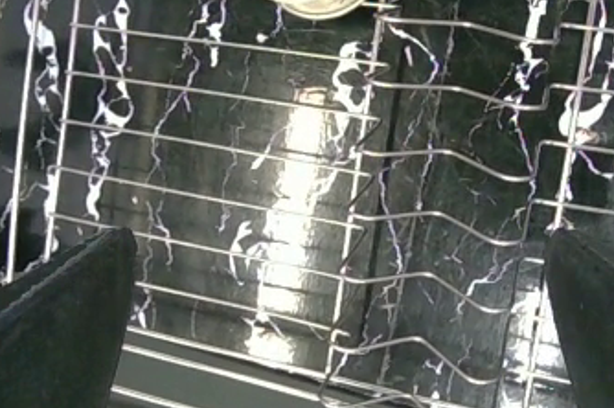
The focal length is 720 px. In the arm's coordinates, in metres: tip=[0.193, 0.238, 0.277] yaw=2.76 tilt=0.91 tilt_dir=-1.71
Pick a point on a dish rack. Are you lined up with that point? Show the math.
Dish rack: at (591, 45)
Spot straight below the gripper: (484, 189)
Error right in the picture ≈ 0.058 m
Error up in the picture ≈ 0.078 m
Picture right, in the arm's axes = (cos(yaw), sin(yaw)) = (cos(2.76), sin(2.76)) = (-0.928, 0.372)
Picture up, in the arm's axes = (-sin(yaw), cos(yaw)) = (-0.372, -0.928)
Move = error right × picture right + error up × picture up = 0.058 × (-0.928, 0.372) + 0.078 × (-0.372, -0.928) = (-0.083, -0.051) m
Target = tip + move = (0.193, 0.238) + (-0.083, -0.051) = (0.110, 0.187) m
Length of the move = √((-0.083)² + (-0.051)²) = 0.097 m
Lined up (within 0.02 m)? 0.097 ≥ 0.02, so no
